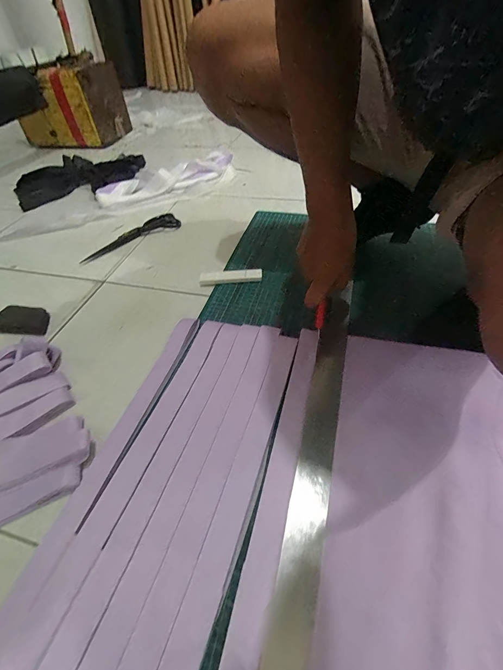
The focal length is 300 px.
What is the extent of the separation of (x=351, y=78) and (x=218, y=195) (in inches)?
21.19

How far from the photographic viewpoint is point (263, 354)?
0.43 metres

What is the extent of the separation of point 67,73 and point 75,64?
0.07 m

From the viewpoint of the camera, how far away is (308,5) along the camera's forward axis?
1.026 ft

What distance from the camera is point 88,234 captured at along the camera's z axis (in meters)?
0.73

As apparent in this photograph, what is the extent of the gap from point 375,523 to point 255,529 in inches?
4.56

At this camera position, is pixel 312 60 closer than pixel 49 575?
No

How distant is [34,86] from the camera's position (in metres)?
1.06

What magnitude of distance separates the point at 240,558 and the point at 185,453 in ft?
0.39

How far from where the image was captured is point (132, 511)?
31.1cm

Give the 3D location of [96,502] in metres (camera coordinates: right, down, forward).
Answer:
(-0.163, 0.176, 0.320)

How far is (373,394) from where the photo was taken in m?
0.39

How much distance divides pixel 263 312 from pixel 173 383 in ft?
0.62

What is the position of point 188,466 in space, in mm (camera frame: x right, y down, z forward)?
(-70, 146, 337)

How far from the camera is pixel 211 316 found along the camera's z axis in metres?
0.51

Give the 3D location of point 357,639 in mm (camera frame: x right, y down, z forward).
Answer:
(85, 245, 243)

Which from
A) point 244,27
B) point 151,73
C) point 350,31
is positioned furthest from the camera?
point 151,73

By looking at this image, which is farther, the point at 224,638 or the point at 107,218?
the point at 107,218

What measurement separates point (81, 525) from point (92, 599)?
2.55 inches

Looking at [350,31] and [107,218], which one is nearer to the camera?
[350,31]

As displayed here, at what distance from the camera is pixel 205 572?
0.27 m

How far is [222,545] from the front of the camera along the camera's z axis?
288mm

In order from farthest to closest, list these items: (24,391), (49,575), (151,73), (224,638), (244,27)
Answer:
1. (151,73)
2. (244,27)
3. (24,391)
4. (49,575)
5. (224,638)
